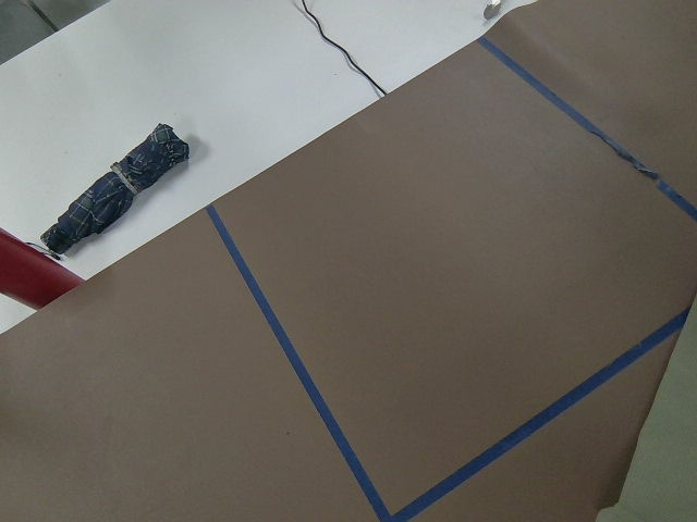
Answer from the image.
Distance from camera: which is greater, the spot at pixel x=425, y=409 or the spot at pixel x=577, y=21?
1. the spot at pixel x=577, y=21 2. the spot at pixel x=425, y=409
1.
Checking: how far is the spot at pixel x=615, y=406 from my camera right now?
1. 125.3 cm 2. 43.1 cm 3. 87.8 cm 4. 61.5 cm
2.
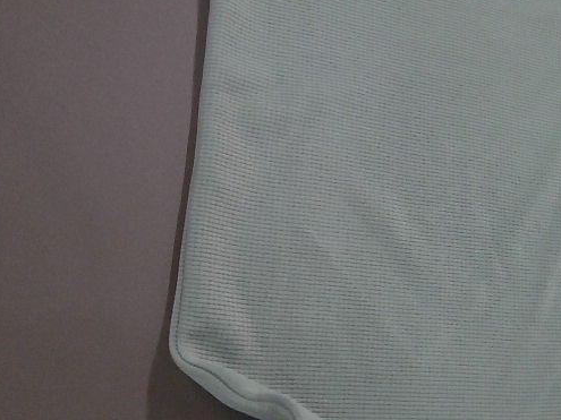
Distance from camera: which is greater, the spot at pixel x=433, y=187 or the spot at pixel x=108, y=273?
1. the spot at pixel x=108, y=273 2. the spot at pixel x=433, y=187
2.
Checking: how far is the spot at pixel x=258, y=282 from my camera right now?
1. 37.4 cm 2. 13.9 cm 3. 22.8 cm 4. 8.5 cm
3.
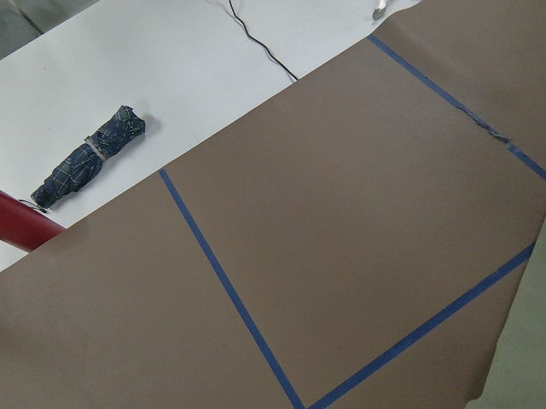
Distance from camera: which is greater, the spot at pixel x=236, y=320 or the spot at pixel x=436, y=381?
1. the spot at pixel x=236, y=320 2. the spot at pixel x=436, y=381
1.
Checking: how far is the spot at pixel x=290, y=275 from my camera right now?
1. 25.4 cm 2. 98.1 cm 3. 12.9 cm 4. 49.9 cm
4.
